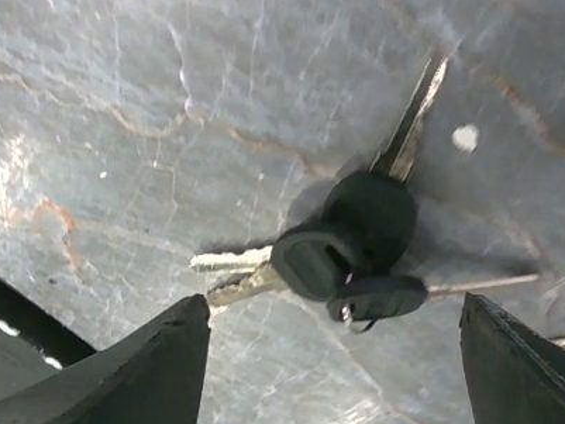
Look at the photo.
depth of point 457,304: 0.19 m
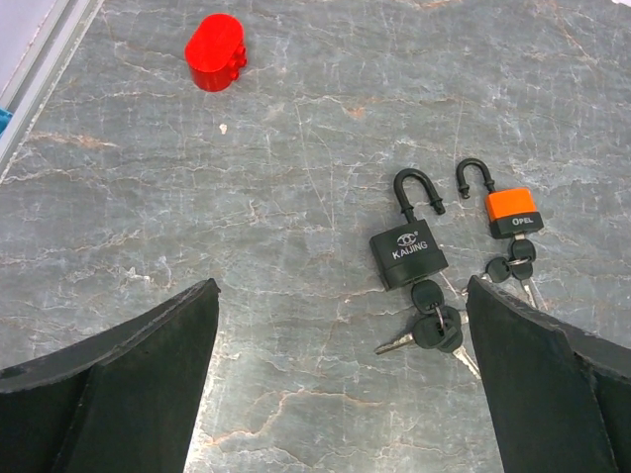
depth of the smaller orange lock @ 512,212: 0.38 m
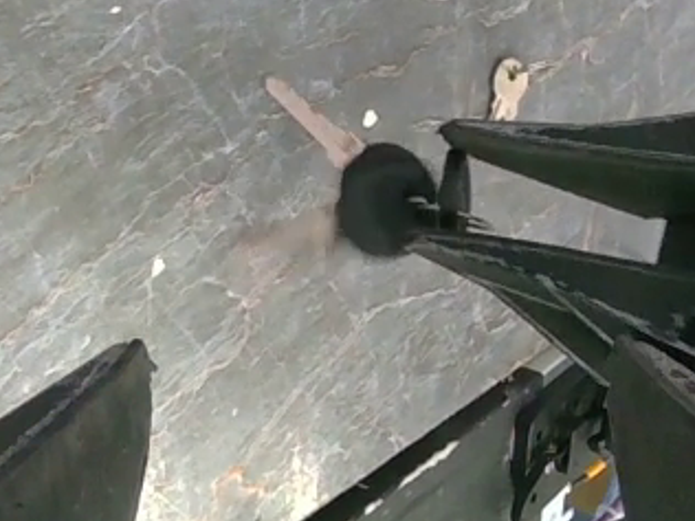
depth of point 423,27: 0.34 m
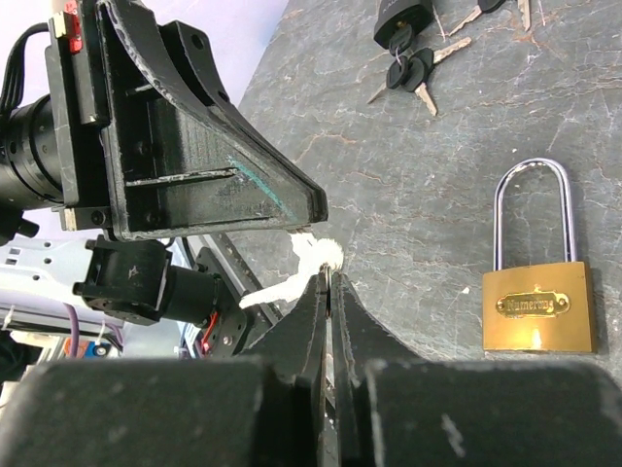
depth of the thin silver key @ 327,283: 0.13 m
